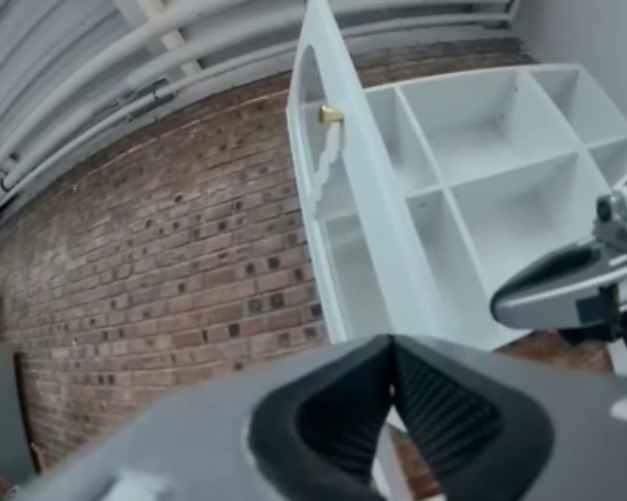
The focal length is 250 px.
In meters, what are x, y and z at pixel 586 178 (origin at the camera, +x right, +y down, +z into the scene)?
(0.658, -0.157, 0.368)

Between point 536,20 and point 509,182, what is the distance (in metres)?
1.221

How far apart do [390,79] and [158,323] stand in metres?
1.360

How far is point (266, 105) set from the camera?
1.028 meters

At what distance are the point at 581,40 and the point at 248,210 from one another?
1647 millimetres

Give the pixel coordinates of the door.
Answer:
(338, 190)

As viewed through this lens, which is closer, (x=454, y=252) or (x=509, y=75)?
(x=454, y=252)

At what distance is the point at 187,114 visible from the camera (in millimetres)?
1157

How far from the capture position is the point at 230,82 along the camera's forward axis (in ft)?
3.613

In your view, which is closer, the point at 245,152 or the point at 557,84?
the point at 557,84

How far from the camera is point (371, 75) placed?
0.939 meters

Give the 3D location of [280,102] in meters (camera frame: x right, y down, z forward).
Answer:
(-0.173, -0.646, 1.015)

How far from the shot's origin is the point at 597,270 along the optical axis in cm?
9.8

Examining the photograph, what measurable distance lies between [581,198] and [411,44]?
109.7cm

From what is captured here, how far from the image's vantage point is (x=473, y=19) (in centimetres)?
72.7

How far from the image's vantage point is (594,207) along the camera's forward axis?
36.7cm

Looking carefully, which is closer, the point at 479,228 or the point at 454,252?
the point at 454,252

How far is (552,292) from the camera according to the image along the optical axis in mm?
120
